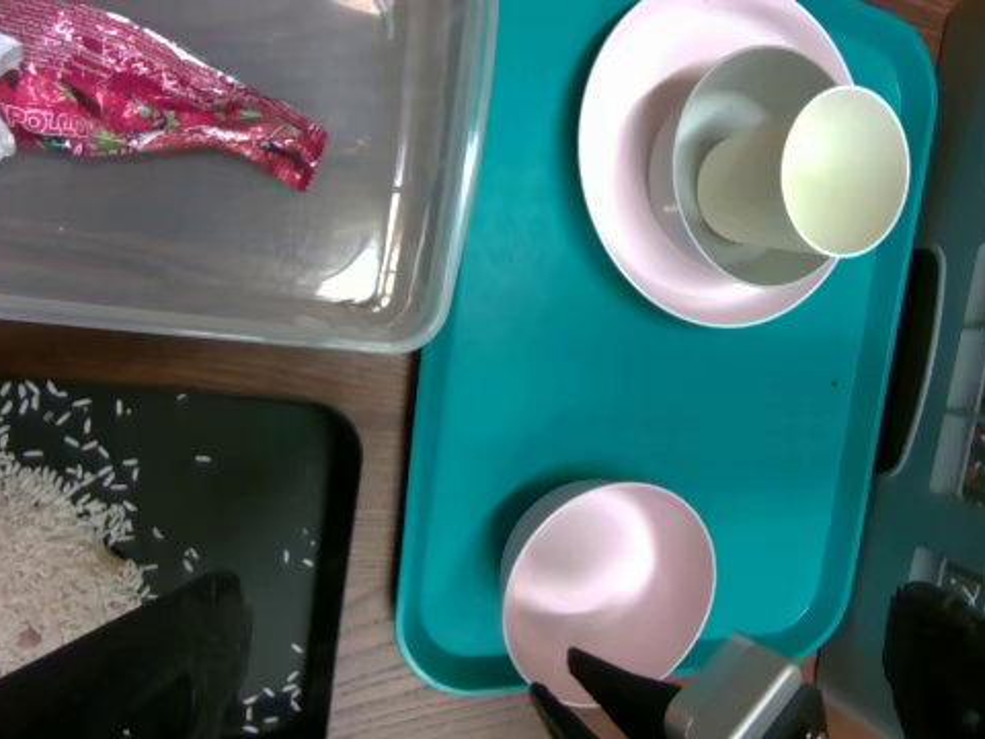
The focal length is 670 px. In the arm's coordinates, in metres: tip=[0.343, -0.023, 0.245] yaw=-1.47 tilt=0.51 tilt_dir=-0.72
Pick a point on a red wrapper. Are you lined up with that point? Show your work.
Red wrapper: at (109, 93)
Where the gripper would land: (371, 382)
Offset right in the picture ≈ -0.096 m
Offset up in the picture ≈ 0.116 m
Picture right, in the arm's axes = (cos(yaw), sin(yaw)) = (cos(-1.47), sin(-1.47)) = (0.101, -0.995)
Picture up, in the arm's axes = (-sin(yaw), cos(yaw)) = (0.995, 0.101)
Move = offset right × picture right + offset up × picture up = -0.096 × (0.101, -0.995) + 0.116 × (0.995, 0.101) = (0.106, 0.107) m
Goal = tip + move = (0.343, -0.023) + (0.106, 0.107) = (0.449, 0.084) m
Length of the move = √(0.106² + 0.107²) = 0.151 m
Lined up (within 0.02 m)? 0.151 ≥ 0.02, so no
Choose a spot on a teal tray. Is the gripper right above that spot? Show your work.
Teal tray: at (579, 389)
Where the gripper would land: (371, 382)
Offset right in the picture ≈ 0.111 m
Offset up in the picture ≈ -0.008 m
Picture right, in the arm's axes = (cos(yaw), sin(yaw)) = (cos(-1.47), sin(-1.47)) = (0.101, -0.995)
Picture up, in the arm's axes = (-sin(yaw), cos(yaw)) = (0.995, 0.101)
Move = offset right × picture right + offset up × picture up = 0.111 × (0.101, -0.995) + (-0.008) × (0.995, 0.101) = (0.003, -0.111) m
Goal = tip + move = (0.343, -0.023) + (0.003, -0.111) = (0.346, -0.134) m
Length of the move = √(0.003² + (-0.111)²) = 0.111 m
Lined up (within 0.02 m)? 0.111 ≥ 0.02, so no
